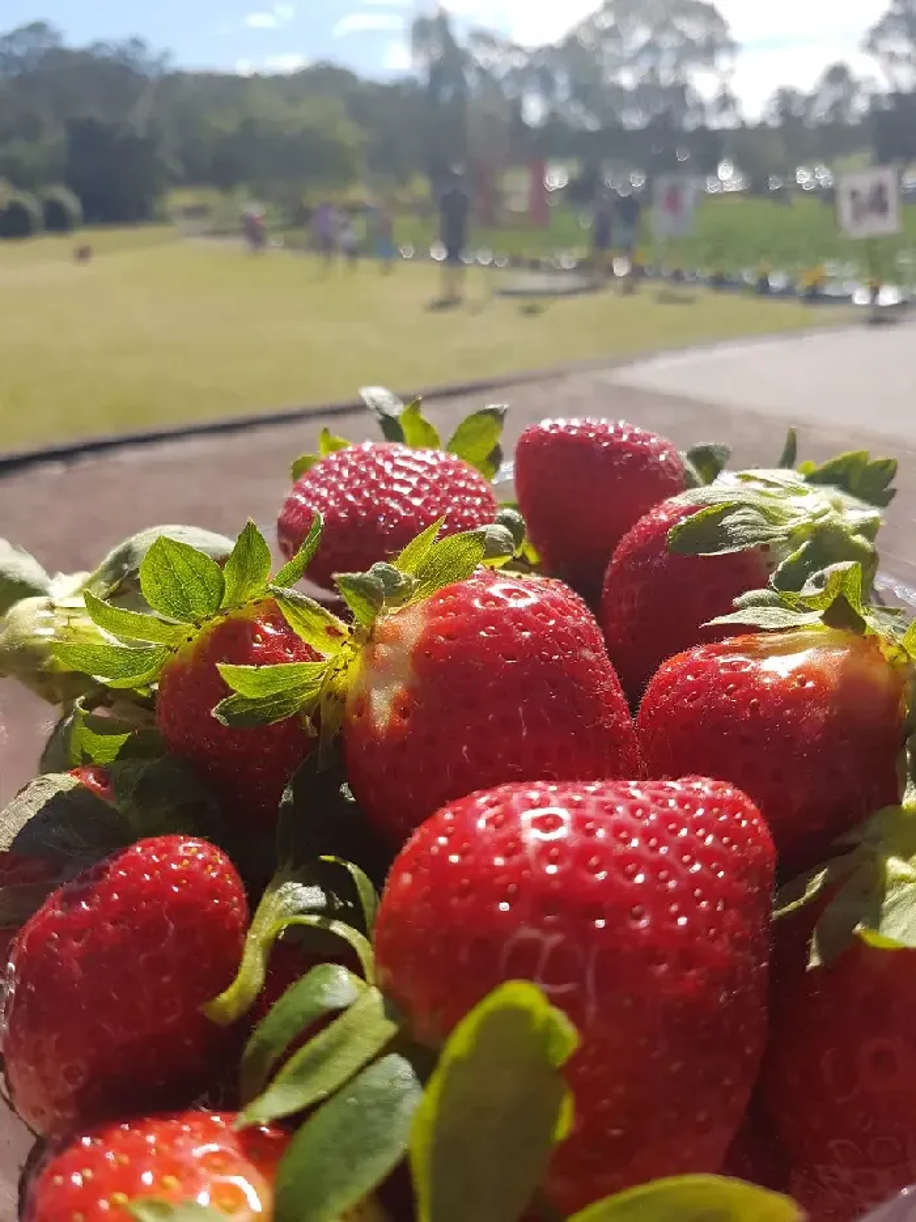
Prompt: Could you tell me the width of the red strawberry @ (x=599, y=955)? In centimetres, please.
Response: 3 centimetres

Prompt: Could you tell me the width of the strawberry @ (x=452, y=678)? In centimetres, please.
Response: 3 centimetres

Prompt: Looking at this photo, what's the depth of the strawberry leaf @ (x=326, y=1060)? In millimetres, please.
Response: 143 millimetres

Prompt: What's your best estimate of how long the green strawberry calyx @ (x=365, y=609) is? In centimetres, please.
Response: 4 centimetres

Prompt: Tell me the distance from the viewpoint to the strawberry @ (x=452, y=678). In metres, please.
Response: 0.17 metres

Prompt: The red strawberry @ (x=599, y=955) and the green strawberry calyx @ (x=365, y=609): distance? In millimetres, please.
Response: 47 millimetres

